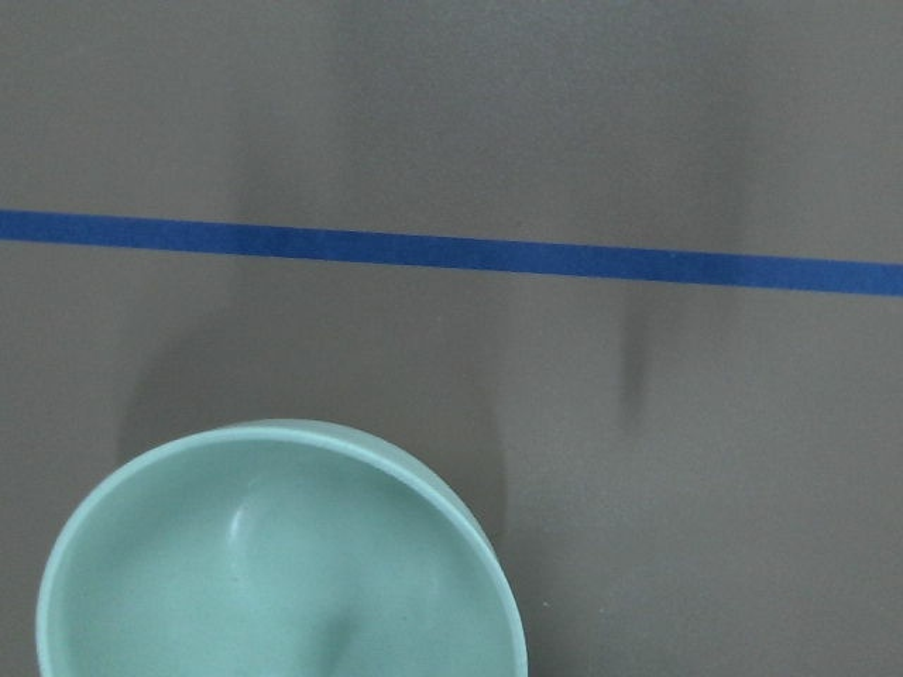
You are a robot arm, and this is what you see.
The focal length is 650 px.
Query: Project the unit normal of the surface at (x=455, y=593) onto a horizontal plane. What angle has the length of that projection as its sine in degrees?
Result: 55
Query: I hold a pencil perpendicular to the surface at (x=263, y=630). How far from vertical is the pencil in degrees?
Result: 22
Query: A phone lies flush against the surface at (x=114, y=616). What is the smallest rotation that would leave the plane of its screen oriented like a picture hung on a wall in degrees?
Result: 26
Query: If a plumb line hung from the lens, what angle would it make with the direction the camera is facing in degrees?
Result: 11
